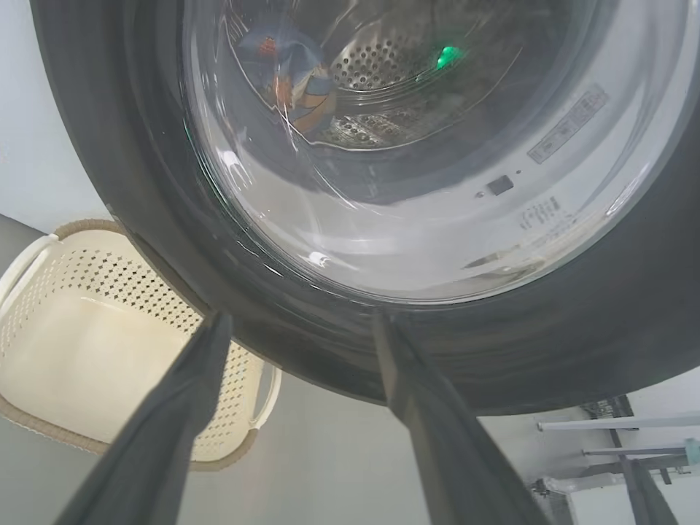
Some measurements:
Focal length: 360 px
Q: Tell me which of the spot at pixel (291, 482) and the spot at pixel (335, 414) sits nearer to the lens.
A: The spot at pixel (291, 482).
Q: Is the separation between the spot at pixel (45, 267) and the camera under 260 millimeters? (Y/N)
A: N
Q: How far away from the viewer does the spot at pixel (118, 308) sit?
A: I'd say 466 millimeters.
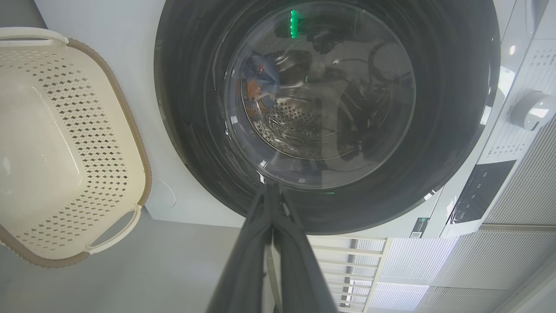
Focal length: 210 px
Q: Tell me which of the spot at pixel (150, 84) and the spot at pixel (61, 51) sits nearer to the lens.
A: The spot at pixel (61, 51).
Q: Is the separation between the spot at pixel (90, 71) and the camera under 200 millimeters? (Y/N)
A: N
Q: How far away from the viewer does the spot at pixel (365, 167) sit?
A: I'd say 364 millimeters.
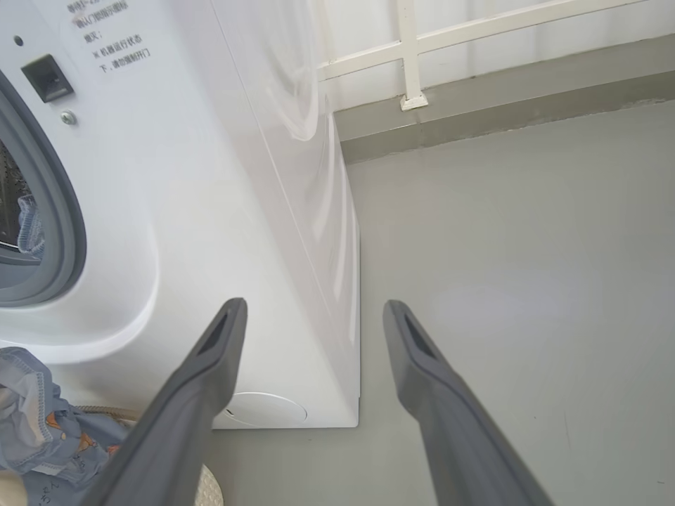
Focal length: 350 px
Q: Tell me which of the spot at pixel (304, 412) and the spot at pixel (353, 334) sits nearer to the lens.
A: The spot at pixel (304, 412).
Q: Is the separation between the spot at pixel (110, 53) and the camera under 80 millimeters? (Y/N)
A: N
Q: How far away from the viewer does the spot at pixel (444, 100) sit?
A: I'd say 935 millimeters.
